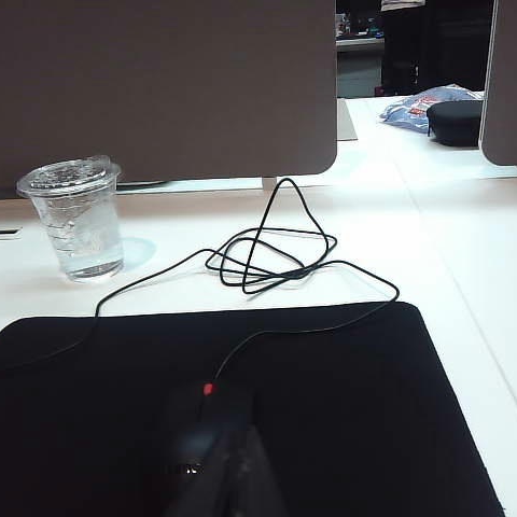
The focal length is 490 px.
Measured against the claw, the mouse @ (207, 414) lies left.
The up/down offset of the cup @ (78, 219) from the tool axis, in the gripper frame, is 13.3 cm down.
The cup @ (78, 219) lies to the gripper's left.
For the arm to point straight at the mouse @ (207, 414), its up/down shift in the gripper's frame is 14.6 cm down.
